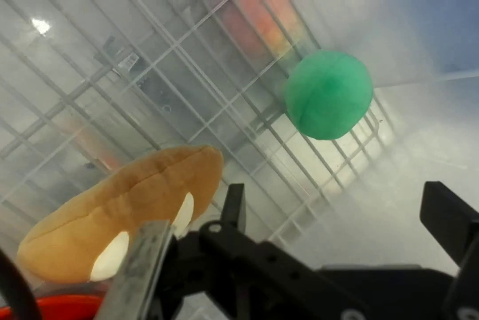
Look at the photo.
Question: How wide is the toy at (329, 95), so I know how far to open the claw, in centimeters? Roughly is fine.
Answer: Approximately 7 centimeters.

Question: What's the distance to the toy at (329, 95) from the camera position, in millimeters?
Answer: It's roughly 226 millimeters from the lens.

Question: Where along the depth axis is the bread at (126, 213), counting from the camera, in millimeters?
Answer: The depth is 215 millimeters.

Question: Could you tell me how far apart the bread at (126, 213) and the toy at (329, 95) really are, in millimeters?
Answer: About 158 millimeters, straight-line.

